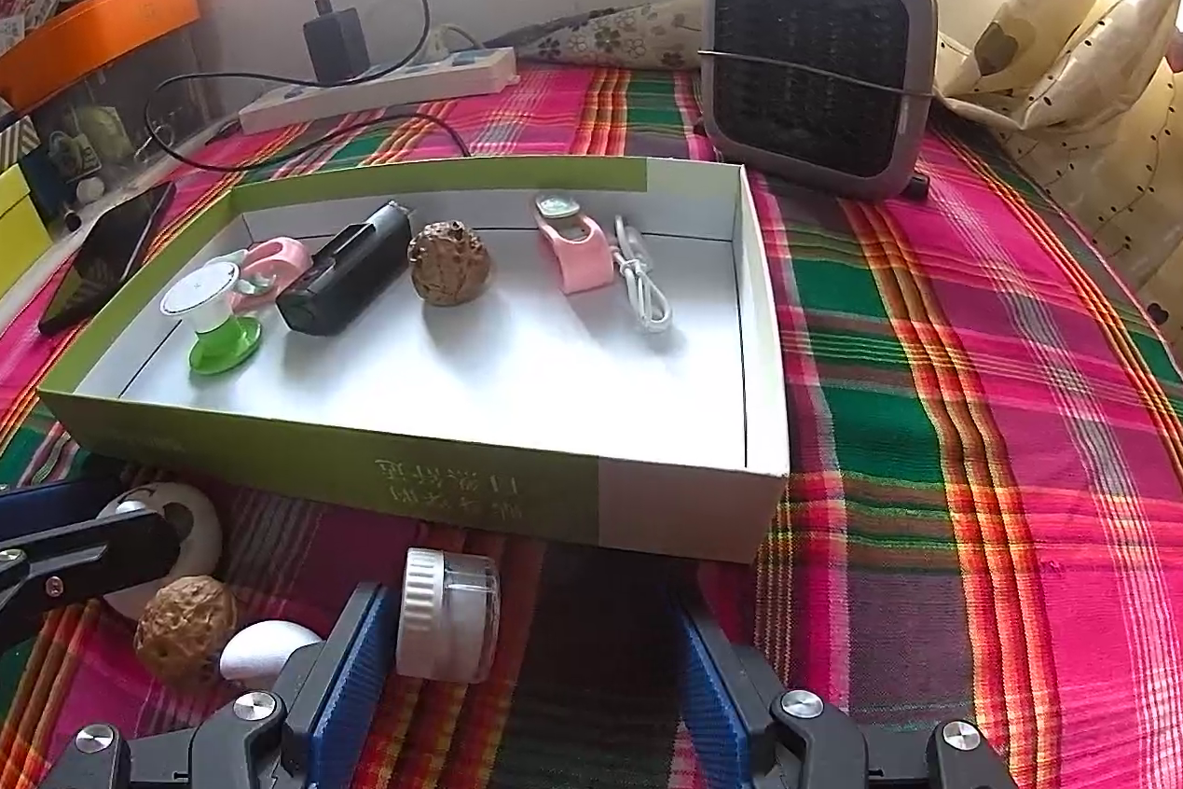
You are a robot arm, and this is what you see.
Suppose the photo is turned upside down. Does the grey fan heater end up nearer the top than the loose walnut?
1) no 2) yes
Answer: 1
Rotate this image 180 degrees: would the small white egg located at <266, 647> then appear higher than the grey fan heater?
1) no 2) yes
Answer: 2
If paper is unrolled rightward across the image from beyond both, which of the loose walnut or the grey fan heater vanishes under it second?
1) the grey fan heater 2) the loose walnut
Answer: 1
